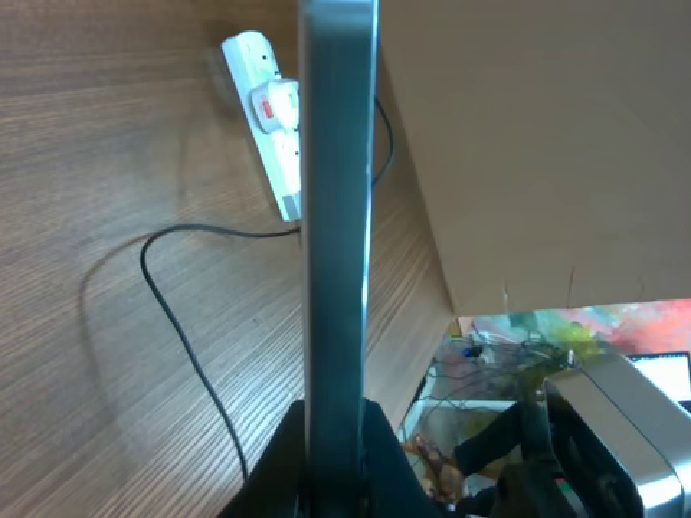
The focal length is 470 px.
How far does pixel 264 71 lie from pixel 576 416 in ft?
1.51

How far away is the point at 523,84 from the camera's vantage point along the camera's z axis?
72.8 centimetres

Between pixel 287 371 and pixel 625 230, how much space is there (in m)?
0.60

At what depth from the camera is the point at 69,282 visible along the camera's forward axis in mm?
326

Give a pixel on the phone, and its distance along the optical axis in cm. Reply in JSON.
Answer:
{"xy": [339, 216], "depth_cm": 6.0}

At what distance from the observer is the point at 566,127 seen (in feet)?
2.40

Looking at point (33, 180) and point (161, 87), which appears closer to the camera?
point (33, 180)

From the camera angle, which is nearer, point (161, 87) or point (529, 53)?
point (161, 87)

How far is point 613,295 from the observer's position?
81.7 centimetres

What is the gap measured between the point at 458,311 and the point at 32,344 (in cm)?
81.0

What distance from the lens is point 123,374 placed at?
35.2 cm

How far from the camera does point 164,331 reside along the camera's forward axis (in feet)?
1.27

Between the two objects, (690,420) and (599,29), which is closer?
(690,420)

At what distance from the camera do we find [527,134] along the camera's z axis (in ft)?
2.49

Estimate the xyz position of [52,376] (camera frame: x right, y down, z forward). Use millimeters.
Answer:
(-198, 79, 309)

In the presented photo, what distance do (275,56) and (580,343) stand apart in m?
2.27

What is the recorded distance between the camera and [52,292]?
31.6cm

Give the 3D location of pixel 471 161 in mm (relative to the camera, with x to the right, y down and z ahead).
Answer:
(220, -171, 824)
